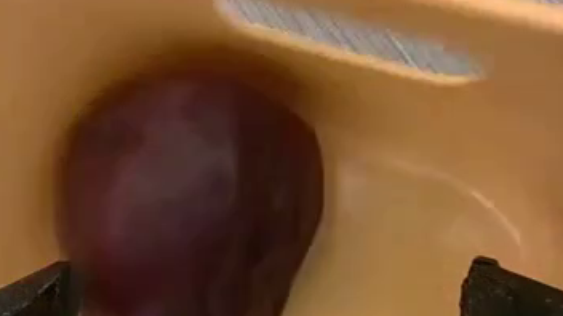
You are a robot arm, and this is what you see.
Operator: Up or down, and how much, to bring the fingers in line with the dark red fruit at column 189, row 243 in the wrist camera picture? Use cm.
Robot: Up by 0.5 cm.
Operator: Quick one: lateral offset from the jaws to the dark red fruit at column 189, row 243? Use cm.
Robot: Left by 1.6 cm.
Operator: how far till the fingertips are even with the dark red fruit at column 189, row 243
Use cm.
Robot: 0.6 cm.
